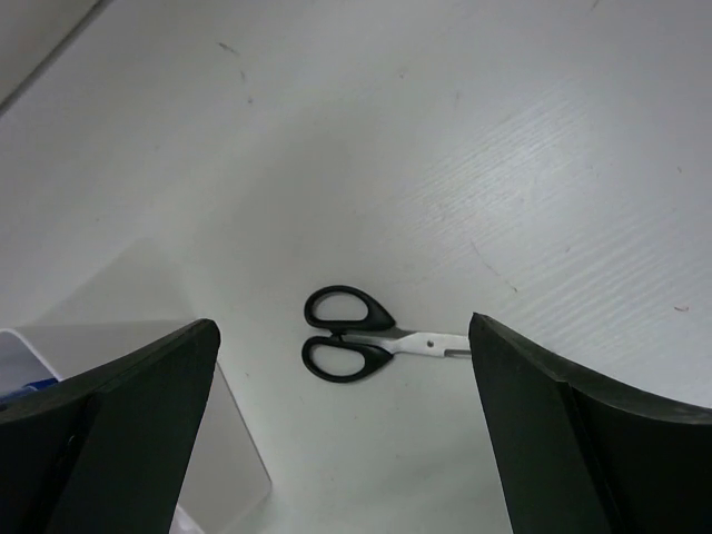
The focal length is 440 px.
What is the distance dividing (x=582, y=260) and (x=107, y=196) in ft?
1.212

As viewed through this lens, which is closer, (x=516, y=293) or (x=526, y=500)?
(x=526, y=500)

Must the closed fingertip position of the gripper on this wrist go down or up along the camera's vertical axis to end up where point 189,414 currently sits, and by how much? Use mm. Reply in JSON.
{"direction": "down", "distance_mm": 21}

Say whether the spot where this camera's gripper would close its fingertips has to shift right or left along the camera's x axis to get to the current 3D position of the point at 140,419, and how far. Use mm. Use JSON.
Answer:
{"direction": "left", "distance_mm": 43}

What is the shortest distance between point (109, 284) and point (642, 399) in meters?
0.390

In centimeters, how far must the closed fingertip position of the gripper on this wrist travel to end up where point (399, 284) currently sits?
13.9

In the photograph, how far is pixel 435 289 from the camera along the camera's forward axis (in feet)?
0.908

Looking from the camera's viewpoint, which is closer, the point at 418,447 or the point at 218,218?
the point at 418,447

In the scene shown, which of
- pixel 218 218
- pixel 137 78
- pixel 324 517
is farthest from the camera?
pixel 137 78

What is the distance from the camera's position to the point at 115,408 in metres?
0.087

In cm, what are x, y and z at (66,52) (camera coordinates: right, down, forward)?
(-26.8, -20.0, 39.9)

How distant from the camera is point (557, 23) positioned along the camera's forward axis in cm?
26.0

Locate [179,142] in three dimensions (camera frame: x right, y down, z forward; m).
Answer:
(-0.143, -0.102, 0.350)

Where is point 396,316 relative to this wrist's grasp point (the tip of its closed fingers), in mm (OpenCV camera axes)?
(30, 11, 135)

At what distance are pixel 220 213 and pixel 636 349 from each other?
288 mm

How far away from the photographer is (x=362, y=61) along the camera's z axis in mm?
301

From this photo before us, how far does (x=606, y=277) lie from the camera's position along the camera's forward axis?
0.245 metres

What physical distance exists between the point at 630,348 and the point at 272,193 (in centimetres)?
24.8

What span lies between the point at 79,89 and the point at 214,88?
149mm

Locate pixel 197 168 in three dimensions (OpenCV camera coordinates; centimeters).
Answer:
(-12.6, -8.0, 34.3)

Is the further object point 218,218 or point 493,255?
point 218,218

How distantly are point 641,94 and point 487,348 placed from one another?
207 mm

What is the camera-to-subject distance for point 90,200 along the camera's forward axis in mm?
380

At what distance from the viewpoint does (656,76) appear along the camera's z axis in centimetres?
24.2

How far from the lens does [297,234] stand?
0.311 meters

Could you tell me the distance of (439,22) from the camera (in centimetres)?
28.4

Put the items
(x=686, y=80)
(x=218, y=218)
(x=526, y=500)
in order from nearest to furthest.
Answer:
(x=526, y=500) → (x=686, y=80) → (x=218, y=218)
